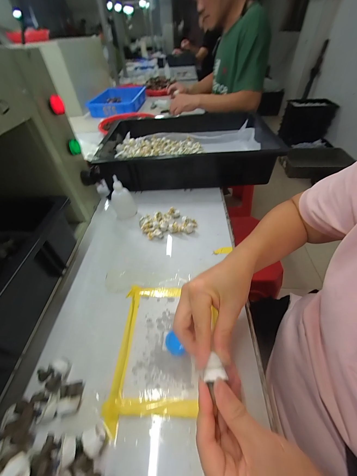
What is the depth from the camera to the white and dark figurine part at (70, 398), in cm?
21.3
